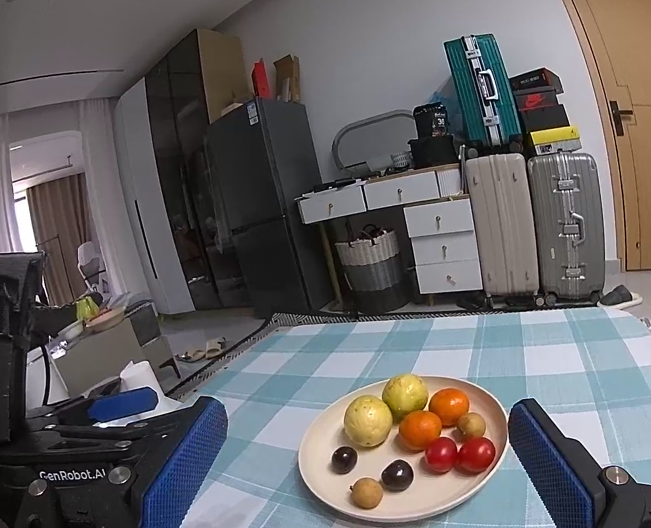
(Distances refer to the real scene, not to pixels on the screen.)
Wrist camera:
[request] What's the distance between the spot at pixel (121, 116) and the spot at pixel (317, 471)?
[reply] approximately 3.67 metres
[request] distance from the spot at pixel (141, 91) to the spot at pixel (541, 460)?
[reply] approximately 3.48 metres
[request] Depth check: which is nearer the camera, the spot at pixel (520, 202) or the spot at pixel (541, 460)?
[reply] the spot at pixel (541, 460)
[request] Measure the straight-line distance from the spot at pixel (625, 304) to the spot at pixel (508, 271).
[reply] approximately 0.60 metres
